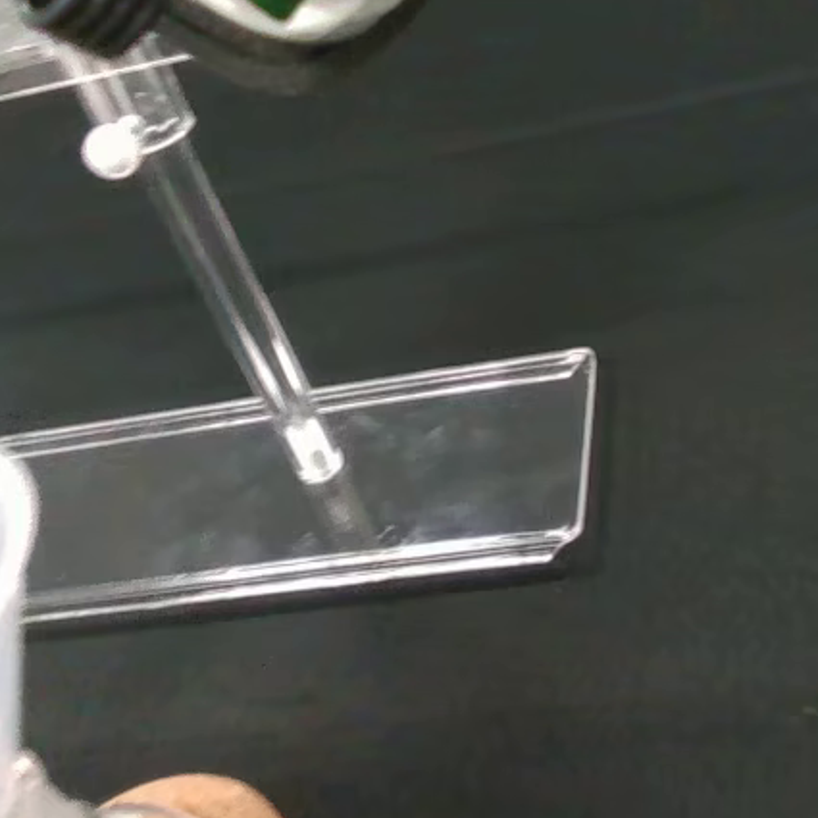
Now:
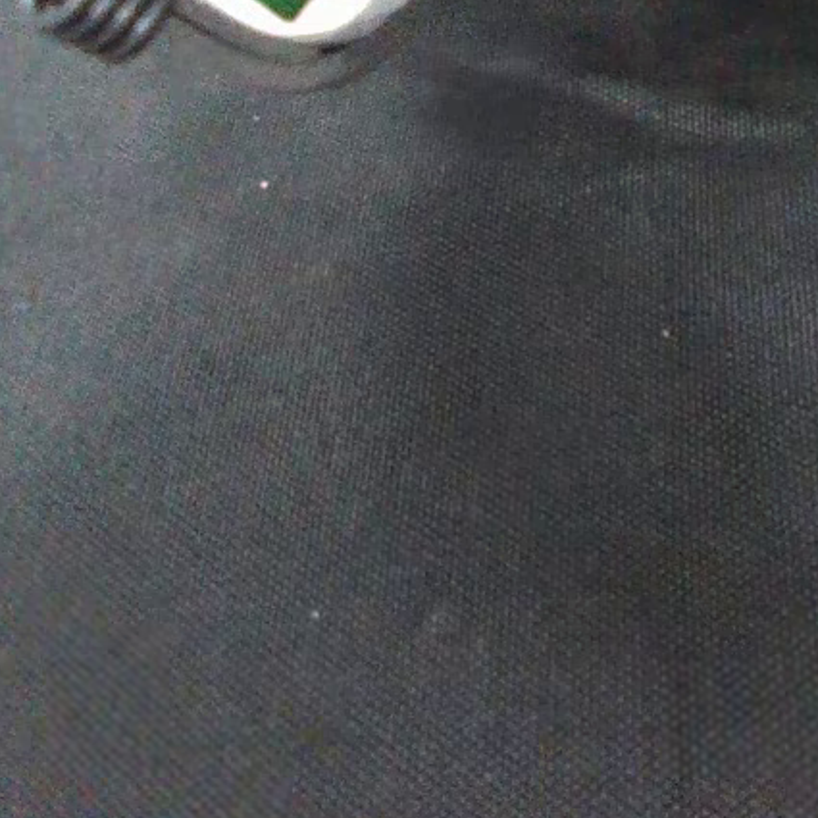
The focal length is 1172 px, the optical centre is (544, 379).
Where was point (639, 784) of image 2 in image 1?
out of view
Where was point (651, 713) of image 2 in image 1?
out of view
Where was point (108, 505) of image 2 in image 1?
out of view
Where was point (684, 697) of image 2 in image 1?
out of view
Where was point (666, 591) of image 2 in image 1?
out of view
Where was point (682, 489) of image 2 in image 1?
out of view
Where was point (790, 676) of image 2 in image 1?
out of view
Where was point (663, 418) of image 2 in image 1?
out of view
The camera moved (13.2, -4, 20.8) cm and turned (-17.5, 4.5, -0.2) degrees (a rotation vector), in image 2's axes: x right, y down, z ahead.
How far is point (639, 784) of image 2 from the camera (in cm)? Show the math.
In image 1: out of view, so can't triangulate
Depth by eye ≈ 9.7 cm
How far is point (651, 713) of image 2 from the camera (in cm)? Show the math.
In image 1: out of view, so can't triangulate
Depth by eye ≈ 10.0 cm
